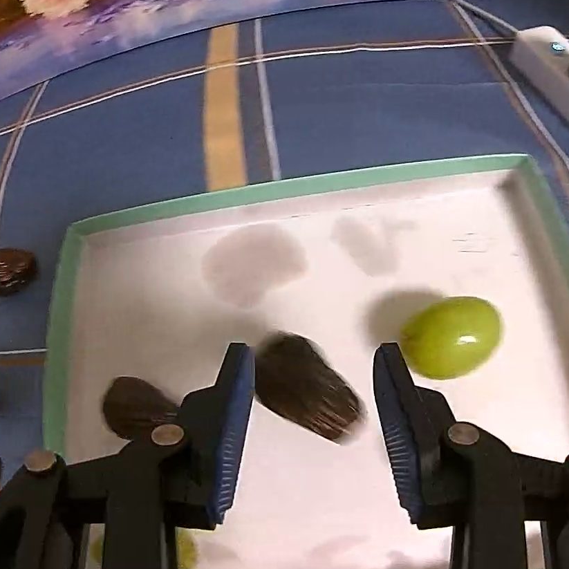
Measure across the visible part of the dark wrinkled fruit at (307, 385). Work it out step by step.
Actual span ~ 3.3 cm
Endpoints: (277, 413), (329, 366)
Span in the image = sqrt((329 - 277)**2 + (413 - 366)**2) = 70 px
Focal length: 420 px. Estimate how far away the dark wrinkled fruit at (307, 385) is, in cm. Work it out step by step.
Distance from the camera = focal length * actual span / span in the image = 420 * 3.3 / 70 = 19.8 cm
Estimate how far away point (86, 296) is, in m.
0.240
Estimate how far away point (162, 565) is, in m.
0.045
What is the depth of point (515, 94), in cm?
29.6
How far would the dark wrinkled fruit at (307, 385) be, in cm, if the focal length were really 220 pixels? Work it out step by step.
Distance from the camera = focal length * actual span / span in the image = 220 * 3.3 / 70 = 10.4 cm
